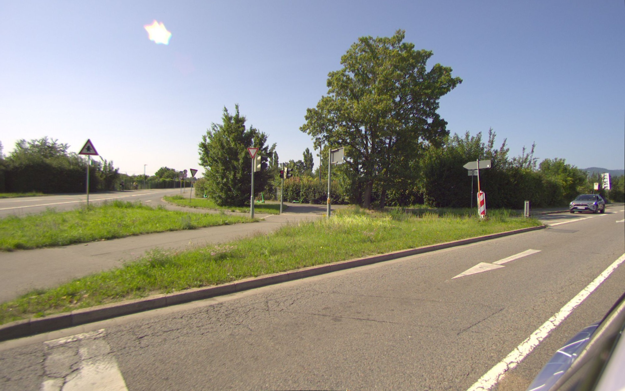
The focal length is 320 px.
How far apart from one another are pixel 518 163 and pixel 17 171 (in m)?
52.6

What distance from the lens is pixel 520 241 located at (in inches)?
403

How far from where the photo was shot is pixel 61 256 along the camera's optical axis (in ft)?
22.2

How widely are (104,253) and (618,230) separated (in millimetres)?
19122

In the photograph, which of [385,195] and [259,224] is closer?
[259,224]

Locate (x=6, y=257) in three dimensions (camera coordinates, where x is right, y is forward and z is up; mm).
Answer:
(-6100, 6521, -1283)

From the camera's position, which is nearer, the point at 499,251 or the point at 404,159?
the point at 499,251

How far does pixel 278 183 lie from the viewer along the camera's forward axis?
38622 millimetres

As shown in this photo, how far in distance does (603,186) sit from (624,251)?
219 feet

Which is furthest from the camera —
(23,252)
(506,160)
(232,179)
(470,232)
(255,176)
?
(506,160)

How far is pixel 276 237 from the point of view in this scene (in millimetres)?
9097

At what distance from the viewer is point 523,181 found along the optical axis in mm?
30298

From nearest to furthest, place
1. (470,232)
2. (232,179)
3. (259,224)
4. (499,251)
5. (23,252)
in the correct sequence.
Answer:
(23,252) → (499,251) → (470,232) → (259,224) → (232,179)

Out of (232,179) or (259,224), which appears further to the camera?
(232,179)

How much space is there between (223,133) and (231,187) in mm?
4679

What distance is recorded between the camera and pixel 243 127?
2605cm

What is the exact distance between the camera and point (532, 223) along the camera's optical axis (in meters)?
14.5

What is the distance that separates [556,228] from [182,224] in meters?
16.1

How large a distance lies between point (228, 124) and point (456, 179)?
2017cm

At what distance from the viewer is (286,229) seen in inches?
378

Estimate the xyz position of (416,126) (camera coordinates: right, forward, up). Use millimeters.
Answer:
(9602, 28785, 5570)

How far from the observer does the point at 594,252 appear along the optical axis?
828cm

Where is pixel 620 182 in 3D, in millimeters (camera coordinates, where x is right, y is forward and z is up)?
(63403, 65551, 1824)
